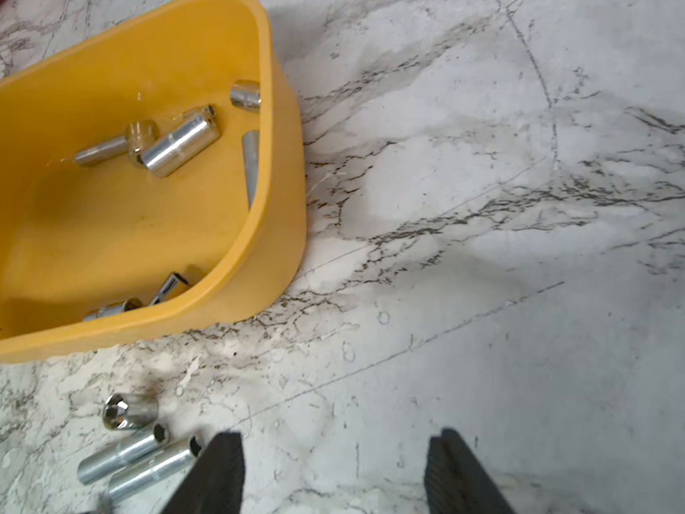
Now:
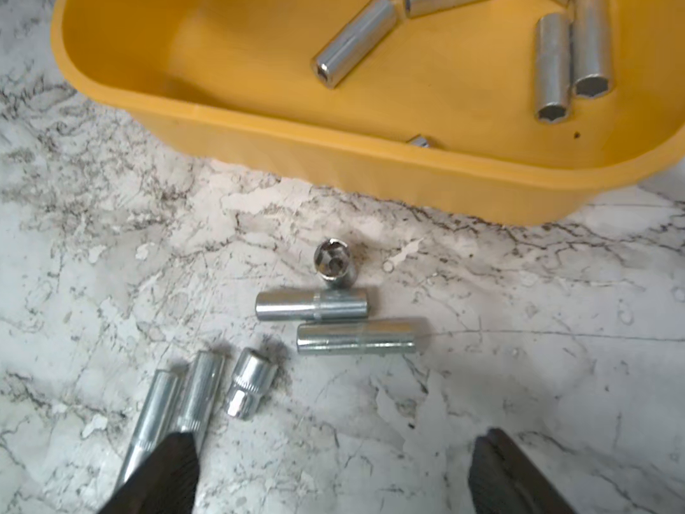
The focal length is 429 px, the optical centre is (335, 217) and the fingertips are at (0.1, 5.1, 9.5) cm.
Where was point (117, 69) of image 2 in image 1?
out of view
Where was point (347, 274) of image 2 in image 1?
[142, 415]
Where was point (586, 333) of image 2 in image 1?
[324, 383]
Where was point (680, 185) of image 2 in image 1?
[370, 224]
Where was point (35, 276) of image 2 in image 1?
out of view
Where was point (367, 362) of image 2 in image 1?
[174, 483]
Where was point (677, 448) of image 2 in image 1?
[401, 455]
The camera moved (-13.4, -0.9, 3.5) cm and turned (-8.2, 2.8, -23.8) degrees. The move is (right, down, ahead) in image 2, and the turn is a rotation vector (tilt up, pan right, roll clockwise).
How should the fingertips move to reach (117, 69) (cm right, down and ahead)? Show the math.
Match in image 1: out of view, so can't triangulate
Depth ~ 20.0 cm
Right of the camera ~ -10.2 cm
Down from the camera ~ -6.4 cm
Offset = (right, down, depth) - fingertips = (-10.2, -6.4, 20.0) - (0.1, 5.1, 9.5) = (-10.3, -11.5, 10.5) cm
Between the fingers? no
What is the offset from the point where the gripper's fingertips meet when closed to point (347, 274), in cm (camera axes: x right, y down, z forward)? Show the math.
Match in image 1: (142, 415)
Lens distortion: small
Corrected for the turn = (142, 415) rotated by (8.2, -2.8, 23.8) degrees = (74, 255)
Disparity in x = 74 - 347 = -273 px
Pixels from centre = 74 - 335 = -261 px
Depth = (focal length * move right - pixels from centre * move ahead) / disparity = (429 * (-13.4) - (-261) * 3.5) / (-273) = (-5748.6 - (-913.5)) / (-273) = -4835.1 / (-273) = 17.7 cm
Right of the camera ~ 0.5 cm
Down from the camera ~ 2.2 cm
Offset = (right, down, depth) - fingertips = (0.5, 2.2, 17.7) - (0.1, 5.1, 9.5) = (0.4, -2.9, 8.2) cm
Between the fingers? no
